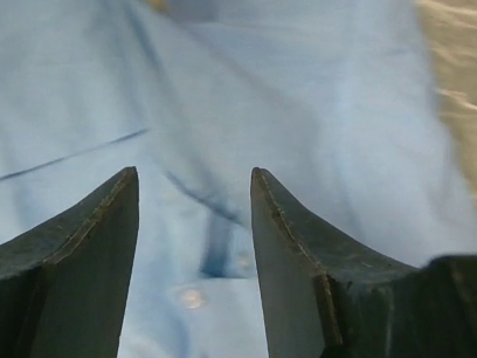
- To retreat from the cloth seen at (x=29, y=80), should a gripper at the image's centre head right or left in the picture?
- Right.
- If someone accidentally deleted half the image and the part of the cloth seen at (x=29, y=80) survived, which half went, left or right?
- Right.
